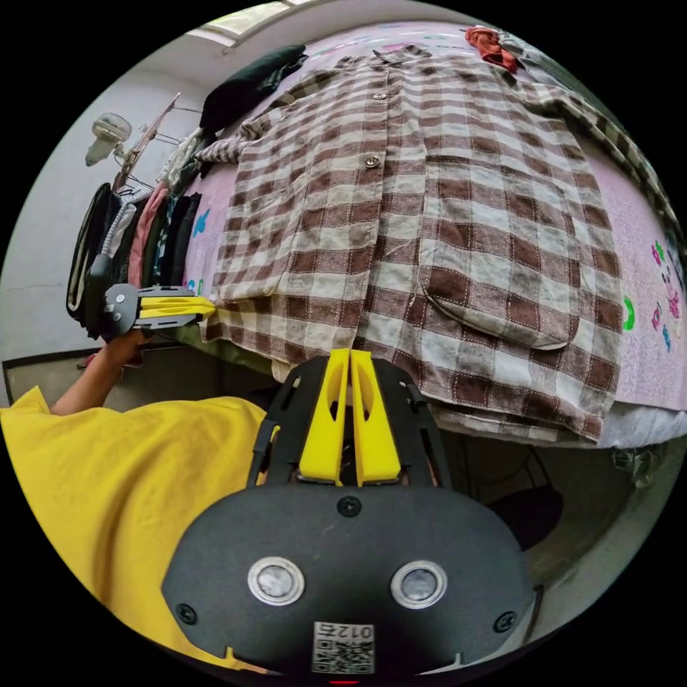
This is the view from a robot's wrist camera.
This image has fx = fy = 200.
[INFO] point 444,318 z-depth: 18.2 cm
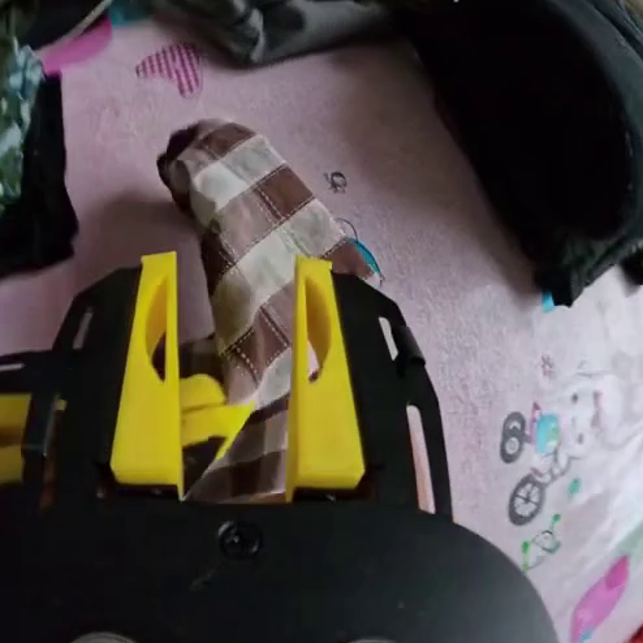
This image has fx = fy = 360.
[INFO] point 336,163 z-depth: 34.0 cm
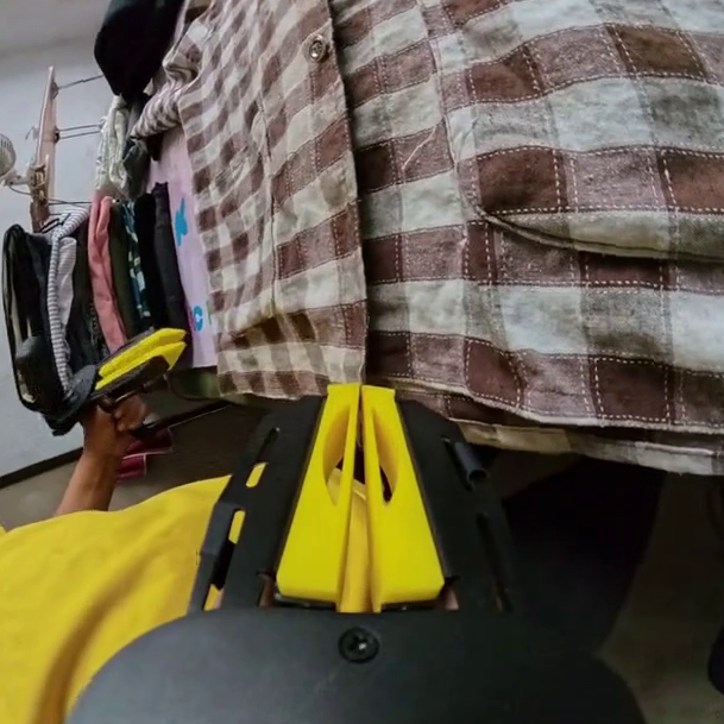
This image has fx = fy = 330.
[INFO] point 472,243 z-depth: 15.7 cm
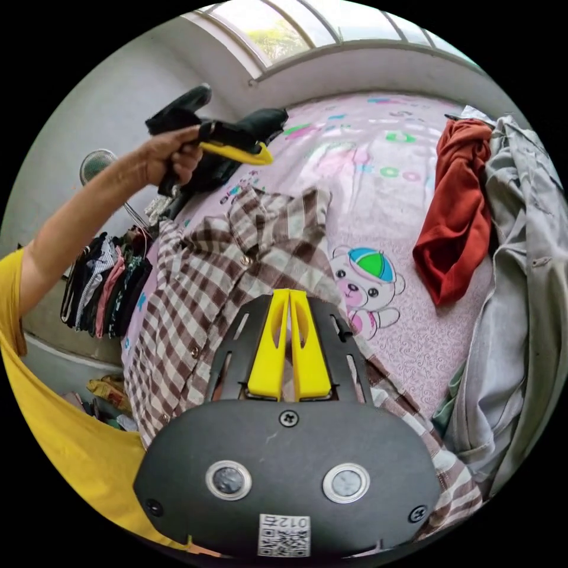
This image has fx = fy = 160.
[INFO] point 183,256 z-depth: 42.0 cm
